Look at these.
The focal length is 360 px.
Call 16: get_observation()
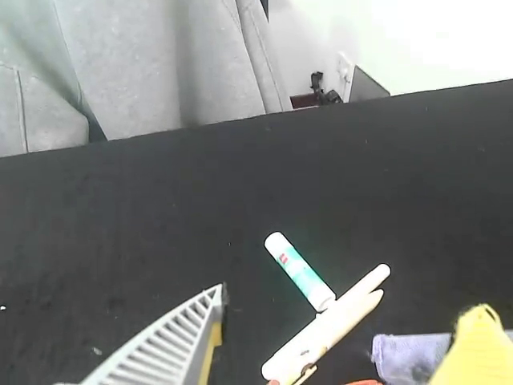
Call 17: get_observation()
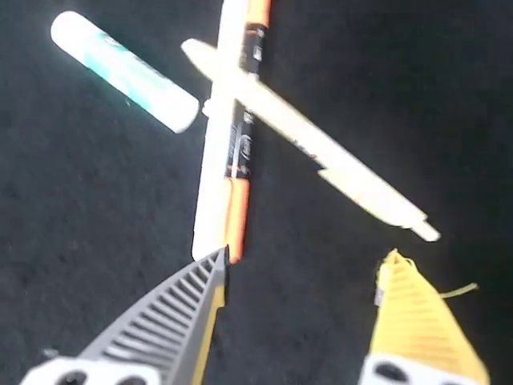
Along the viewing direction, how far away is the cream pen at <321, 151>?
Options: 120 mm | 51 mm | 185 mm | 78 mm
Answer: 185 mm
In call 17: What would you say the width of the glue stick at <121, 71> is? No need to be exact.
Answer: 20 mm
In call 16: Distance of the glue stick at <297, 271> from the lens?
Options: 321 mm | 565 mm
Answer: 321 mm
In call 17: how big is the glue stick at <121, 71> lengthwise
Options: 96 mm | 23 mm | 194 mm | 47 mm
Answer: 96 mm
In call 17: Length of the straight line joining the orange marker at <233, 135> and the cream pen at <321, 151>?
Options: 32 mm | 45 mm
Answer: 45 mm
